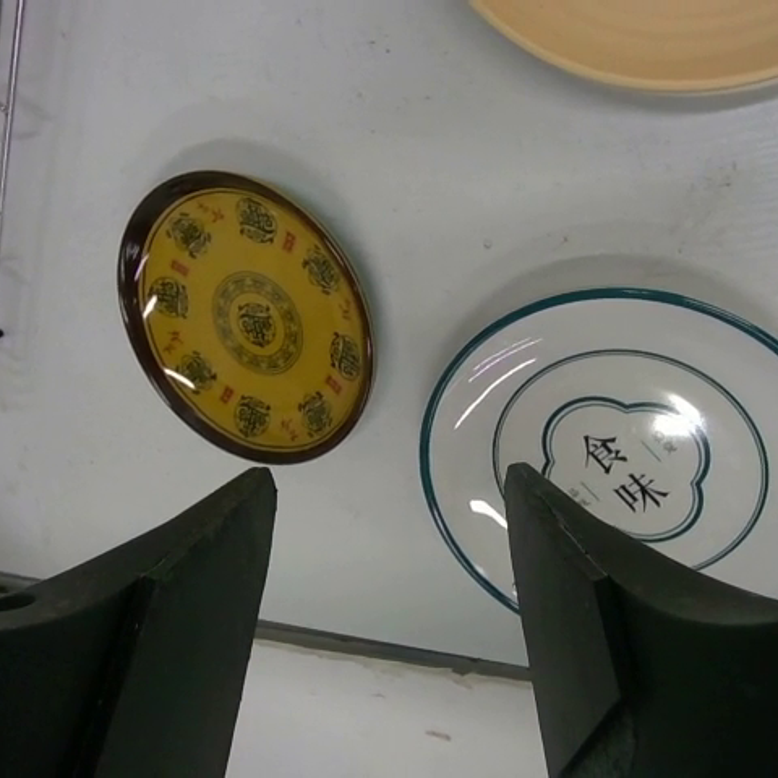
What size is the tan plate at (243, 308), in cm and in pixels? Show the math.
Real size: about 14.9 cm
Edges: (176, 176), (316, 456)
Apparent size = sqrt((316 - 176)^2 + (456 - 176)^2) = 313 px
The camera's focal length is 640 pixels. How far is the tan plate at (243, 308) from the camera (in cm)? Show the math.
Distance = focal length * real size / apparent size = 640 * 14.9 / 313 = 30.5 cm
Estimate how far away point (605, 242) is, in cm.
25.2
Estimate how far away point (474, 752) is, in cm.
40.4
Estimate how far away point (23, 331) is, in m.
0.41
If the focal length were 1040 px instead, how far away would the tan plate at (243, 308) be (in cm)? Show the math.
Distance = focal length * real size / apparent size = 1040 * 14.9 / 313 = 49.5 cm
